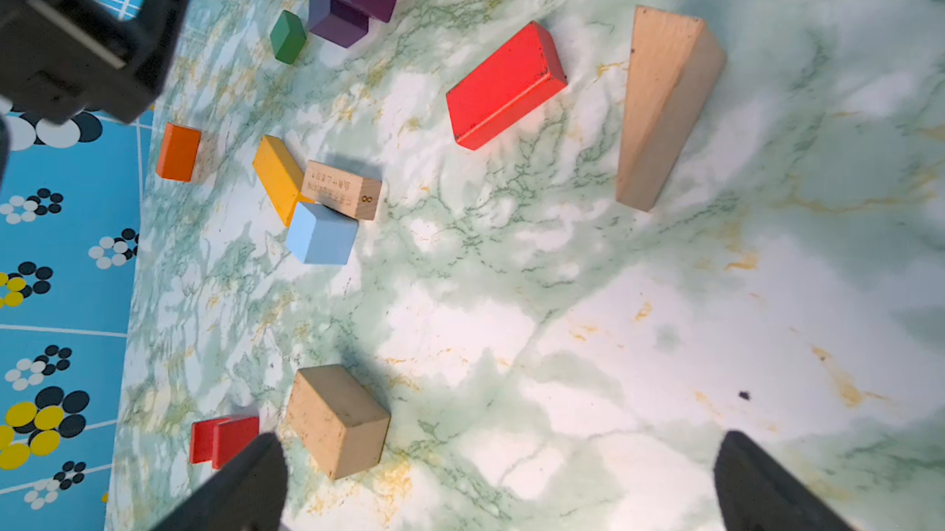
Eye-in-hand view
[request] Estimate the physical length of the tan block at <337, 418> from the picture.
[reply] Maybe 6.3 centimetres.
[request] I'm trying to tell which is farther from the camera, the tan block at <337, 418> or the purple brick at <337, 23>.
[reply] The purple brick is the farther one.
